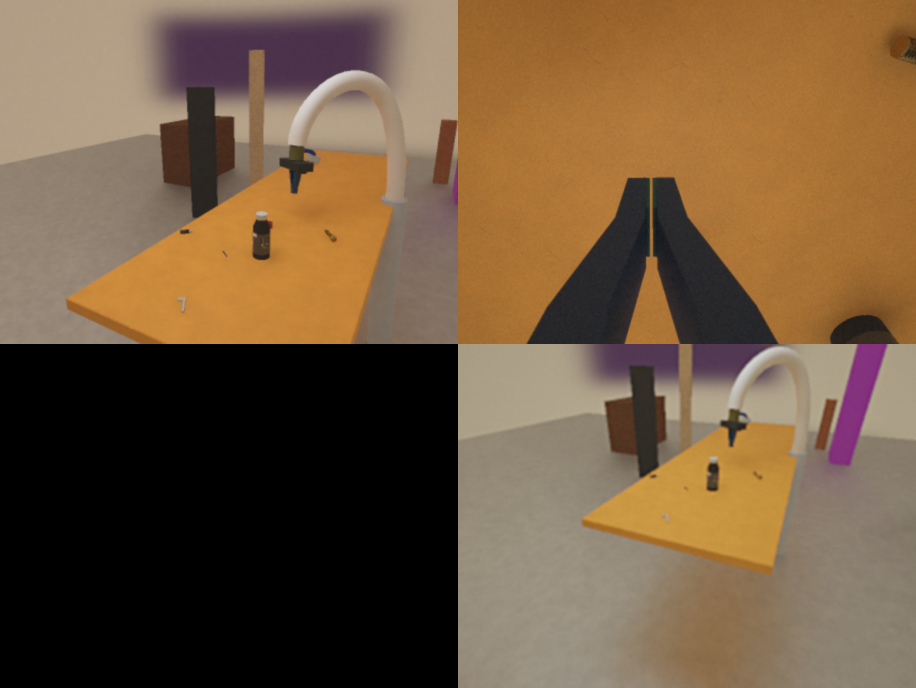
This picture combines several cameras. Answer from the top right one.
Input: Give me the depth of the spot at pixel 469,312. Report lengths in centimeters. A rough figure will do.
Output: Approximately 25 cm.
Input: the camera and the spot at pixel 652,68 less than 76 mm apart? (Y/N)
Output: N.
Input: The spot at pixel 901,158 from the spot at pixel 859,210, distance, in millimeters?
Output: Approximately 44 mm.
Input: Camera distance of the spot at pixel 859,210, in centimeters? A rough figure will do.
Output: Approximately 25 cm.
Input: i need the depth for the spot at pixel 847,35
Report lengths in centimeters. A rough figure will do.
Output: Approximately 19 cm.
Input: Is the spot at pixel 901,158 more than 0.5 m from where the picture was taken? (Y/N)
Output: N.
